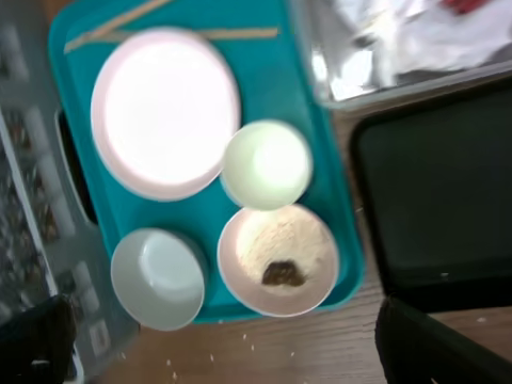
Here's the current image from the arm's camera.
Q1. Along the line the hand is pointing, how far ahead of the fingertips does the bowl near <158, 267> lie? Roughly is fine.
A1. The bowl near <158, 267> is 29 centimeters ahead.

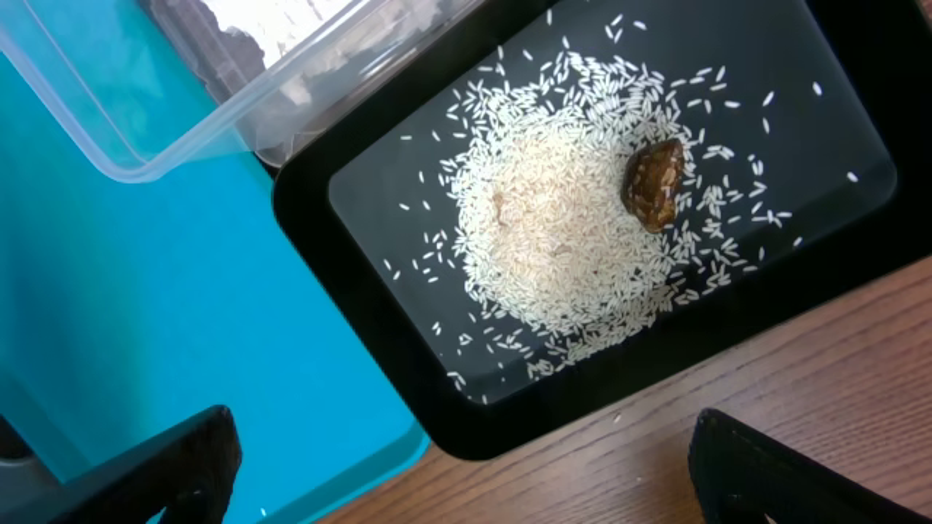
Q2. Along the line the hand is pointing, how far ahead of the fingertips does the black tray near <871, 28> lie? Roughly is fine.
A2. The black tray near <871, 28> is 14 centimeters ahead.

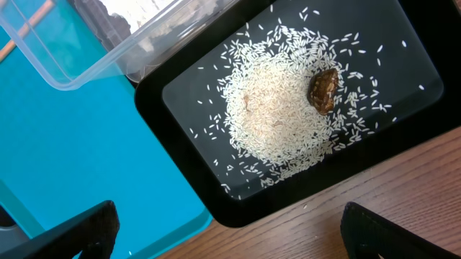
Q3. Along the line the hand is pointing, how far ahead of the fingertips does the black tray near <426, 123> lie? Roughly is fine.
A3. The black tray near <426, 123> is 13 centimeters ahead.

